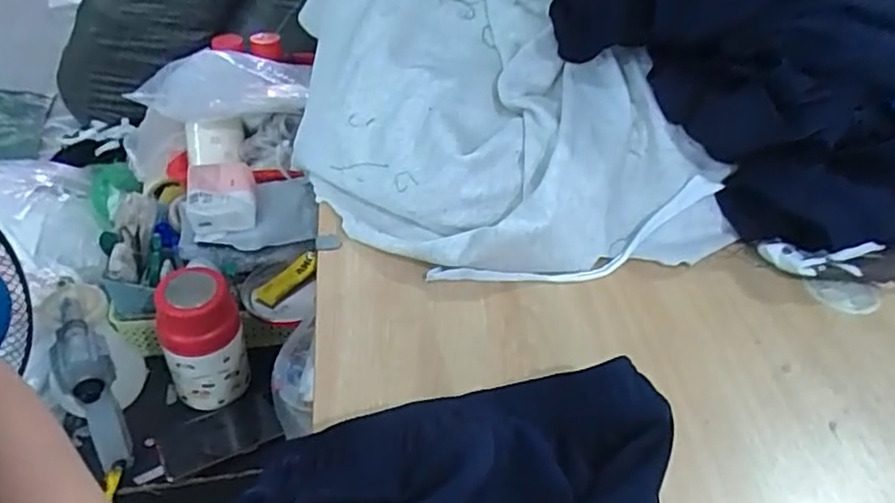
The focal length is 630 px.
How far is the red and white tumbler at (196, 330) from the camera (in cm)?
80.5
